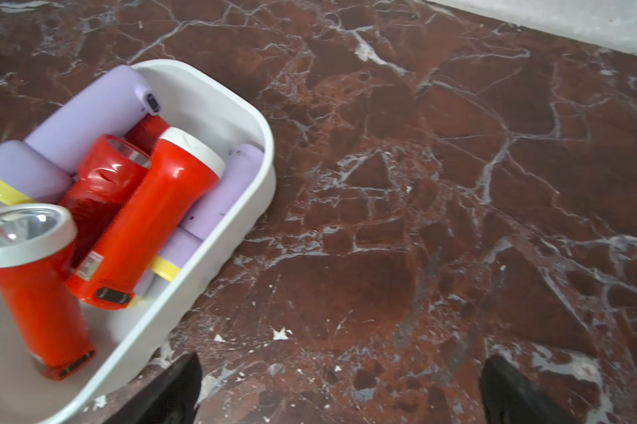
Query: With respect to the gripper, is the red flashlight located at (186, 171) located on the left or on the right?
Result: Left
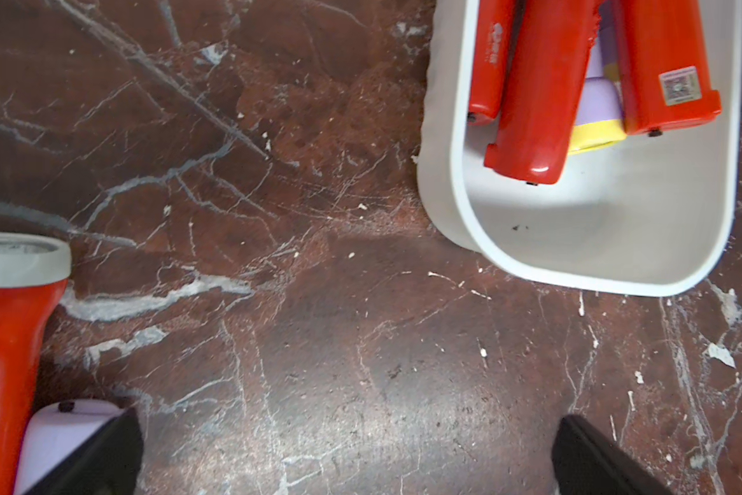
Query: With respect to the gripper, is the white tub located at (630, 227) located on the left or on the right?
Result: Right
